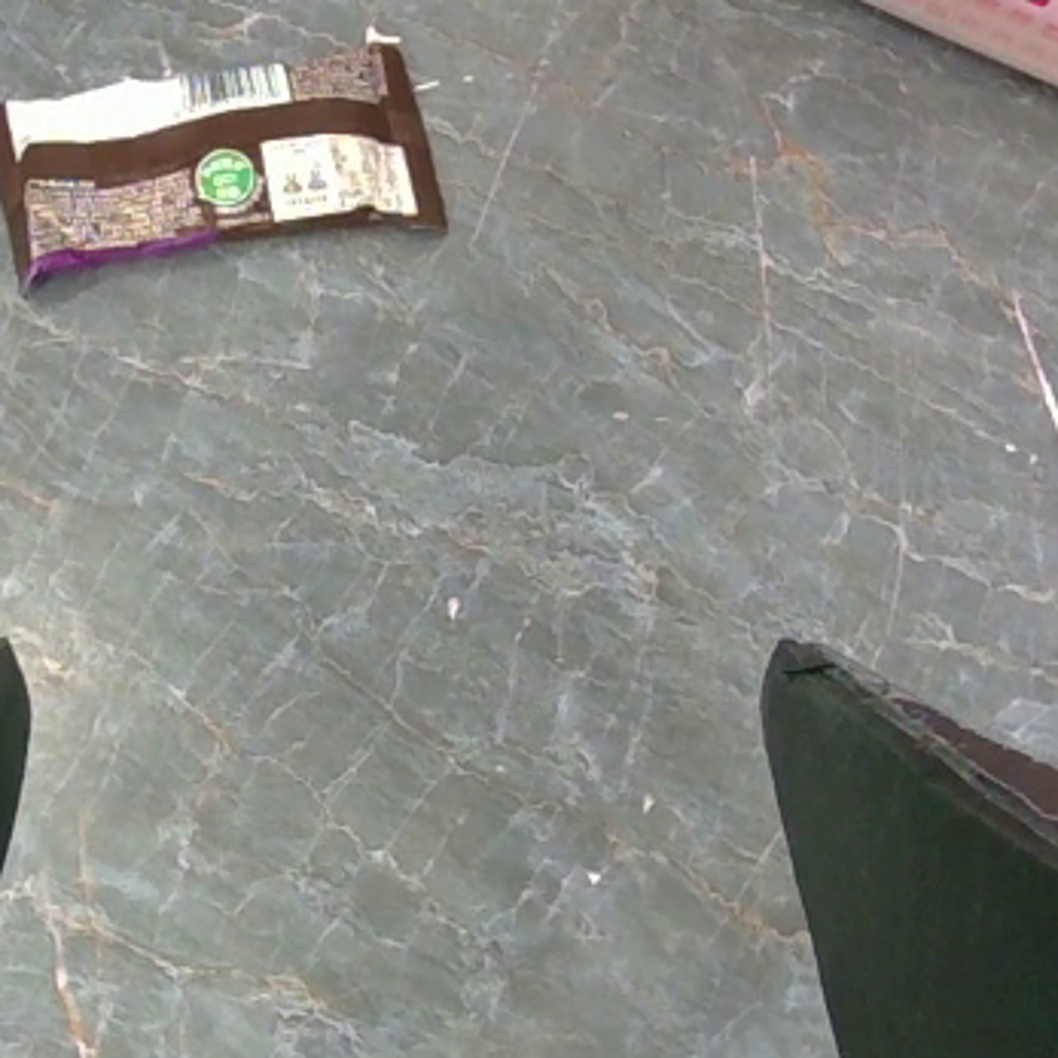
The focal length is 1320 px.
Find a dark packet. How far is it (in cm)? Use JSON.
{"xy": [172, 166], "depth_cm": 37.5}
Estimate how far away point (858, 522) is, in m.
0.37
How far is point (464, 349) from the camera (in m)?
0.38
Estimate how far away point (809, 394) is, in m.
0.38
